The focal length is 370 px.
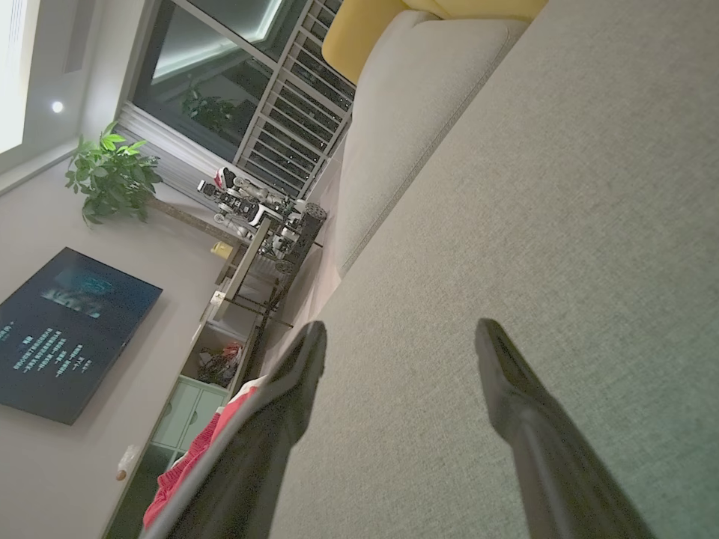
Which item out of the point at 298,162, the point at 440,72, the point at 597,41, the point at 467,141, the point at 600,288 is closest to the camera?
the point at 600,288

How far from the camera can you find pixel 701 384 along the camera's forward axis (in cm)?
11.5

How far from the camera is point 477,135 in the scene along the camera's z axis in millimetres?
340

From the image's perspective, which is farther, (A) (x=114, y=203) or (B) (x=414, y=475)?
(A) (x=114, y=203)

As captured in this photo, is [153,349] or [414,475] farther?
[153,349]

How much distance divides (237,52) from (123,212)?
6.306ft

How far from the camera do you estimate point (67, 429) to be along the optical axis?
2204 millimetres

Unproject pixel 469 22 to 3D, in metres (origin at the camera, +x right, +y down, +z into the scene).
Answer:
(0.228, -0.510, 0.778)

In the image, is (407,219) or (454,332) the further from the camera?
(407,219)

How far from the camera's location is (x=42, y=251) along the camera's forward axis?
295.3cm

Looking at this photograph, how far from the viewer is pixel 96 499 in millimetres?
2026

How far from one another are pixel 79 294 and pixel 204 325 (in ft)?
2.920

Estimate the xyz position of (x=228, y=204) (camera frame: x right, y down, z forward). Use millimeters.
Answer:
(-1078, -532, 3235)

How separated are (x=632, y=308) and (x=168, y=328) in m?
3.351

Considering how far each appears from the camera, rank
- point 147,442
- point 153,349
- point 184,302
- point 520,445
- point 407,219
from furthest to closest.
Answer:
1. point 184,302
2. point 153,349
3. point 147,442
4. point 407,219
5. point 520,445

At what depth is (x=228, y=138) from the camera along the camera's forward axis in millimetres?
4446

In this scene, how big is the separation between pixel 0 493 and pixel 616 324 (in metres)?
2.807

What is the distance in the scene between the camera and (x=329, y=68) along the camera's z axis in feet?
12.665

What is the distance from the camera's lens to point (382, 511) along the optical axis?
0.226m

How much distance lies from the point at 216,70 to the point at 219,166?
3.103ft

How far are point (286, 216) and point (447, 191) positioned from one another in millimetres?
3117

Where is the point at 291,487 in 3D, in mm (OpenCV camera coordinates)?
(-66, 212, 349)

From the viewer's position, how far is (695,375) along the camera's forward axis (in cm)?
11.8
